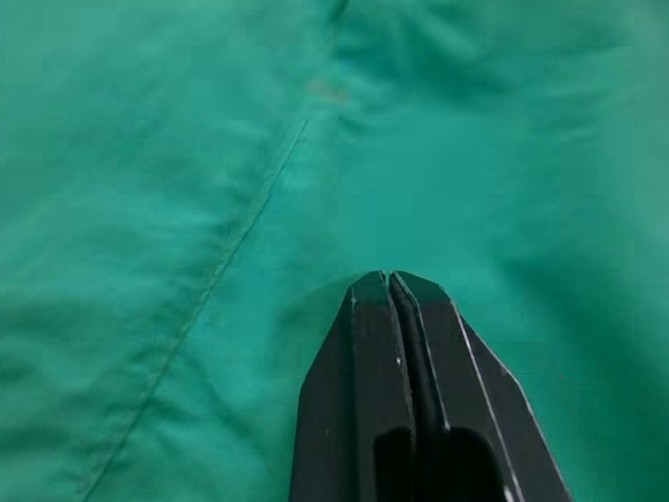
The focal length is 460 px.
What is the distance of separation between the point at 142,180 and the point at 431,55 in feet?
0.267

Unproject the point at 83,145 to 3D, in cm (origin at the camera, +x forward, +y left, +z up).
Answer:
(8.9, 5.0, 2.1)

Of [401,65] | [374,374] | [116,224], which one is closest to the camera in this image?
[374,374]

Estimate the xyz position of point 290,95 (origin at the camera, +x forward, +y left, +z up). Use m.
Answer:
(0.112, 0.011, 0.039)

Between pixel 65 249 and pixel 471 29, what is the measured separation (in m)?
0.114

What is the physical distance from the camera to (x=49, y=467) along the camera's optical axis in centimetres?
7.5

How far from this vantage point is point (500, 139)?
4.59 inches

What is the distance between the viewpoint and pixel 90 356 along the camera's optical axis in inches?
3.15

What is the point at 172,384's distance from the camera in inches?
3.32

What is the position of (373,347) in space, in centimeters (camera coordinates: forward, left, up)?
(6.7, -0.6, -1.4)

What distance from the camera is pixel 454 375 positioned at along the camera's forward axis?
63 millimetres

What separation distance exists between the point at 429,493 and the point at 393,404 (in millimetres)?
15

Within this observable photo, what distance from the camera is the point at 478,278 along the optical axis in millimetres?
102

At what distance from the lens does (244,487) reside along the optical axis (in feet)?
0.261

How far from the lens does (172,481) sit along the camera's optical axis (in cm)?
7.8

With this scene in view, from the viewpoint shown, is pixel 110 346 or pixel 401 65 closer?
pixel 110 346

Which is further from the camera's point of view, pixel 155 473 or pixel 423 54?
pixel 423 54

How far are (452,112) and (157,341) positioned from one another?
91 mm

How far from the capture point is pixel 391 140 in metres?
0.115

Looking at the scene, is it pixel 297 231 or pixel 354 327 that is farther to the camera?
pixel 297 231

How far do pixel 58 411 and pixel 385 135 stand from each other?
0.092 m

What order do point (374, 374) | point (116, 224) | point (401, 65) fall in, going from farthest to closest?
point (401, 65)
point (116, 224)
point (374, 374)

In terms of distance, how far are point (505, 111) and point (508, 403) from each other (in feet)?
0.277
